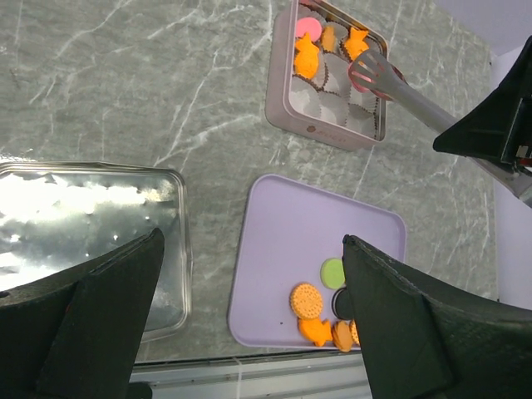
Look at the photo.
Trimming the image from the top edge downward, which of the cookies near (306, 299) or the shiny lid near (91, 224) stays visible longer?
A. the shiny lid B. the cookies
B.
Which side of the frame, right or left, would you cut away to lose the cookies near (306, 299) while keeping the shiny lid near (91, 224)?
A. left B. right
B.
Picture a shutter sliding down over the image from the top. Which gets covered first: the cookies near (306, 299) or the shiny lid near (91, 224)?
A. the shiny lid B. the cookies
A.
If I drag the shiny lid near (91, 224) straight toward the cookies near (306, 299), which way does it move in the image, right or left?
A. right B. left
A.
